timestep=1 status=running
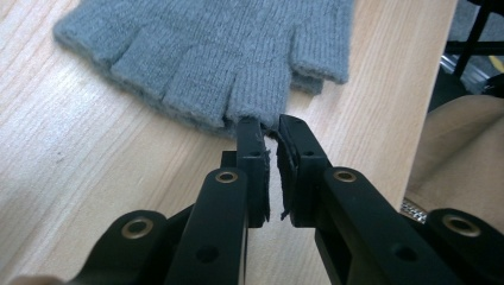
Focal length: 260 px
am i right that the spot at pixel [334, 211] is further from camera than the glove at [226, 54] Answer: no
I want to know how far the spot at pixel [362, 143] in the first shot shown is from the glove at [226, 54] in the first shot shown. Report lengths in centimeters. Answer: 8.5 centimetres
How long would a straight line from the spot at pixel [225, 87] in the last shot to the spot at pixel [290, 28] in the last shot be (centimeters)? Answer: 5.0 centimetres
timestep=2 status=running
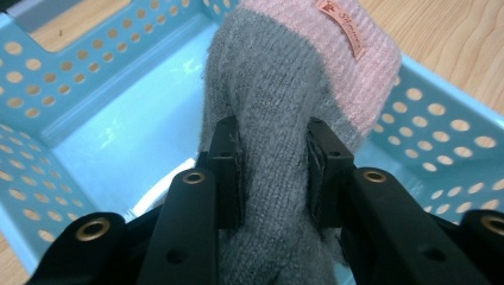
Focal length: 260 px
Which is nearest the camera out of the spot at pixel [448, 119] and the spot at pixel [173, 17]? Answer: the spot at pixel [448, 119]
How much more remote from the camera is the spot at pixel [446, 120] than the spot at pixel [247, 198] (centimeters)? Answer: 6.7 centimetres
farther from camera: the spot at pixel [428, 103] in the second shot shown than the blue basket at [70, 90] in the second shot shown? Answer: no
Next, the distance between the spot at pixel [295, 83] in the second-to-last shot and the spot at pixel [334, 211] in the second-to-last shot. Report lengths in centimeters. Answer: 8.0 centimetres
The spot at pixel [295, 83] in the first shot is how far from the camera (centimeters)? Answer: 13.0 centimetres
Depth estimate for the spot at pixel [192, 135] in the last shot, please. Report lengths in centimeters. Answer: 22.4 centimetres
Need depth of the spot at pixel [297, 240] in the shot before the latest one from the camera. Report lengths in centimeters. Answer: 11.9 centimetres
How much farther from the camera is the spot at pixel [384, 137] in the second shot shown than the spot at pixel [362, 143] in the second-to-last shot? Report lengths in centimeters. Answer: 6.2 centimetres
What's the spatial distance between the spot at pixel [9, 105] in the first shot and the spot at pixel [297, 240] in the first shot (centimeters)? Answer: 13.2 centimetres
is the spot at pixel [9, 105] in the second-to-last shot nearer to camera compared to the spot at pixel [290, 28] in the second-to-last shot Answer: yes
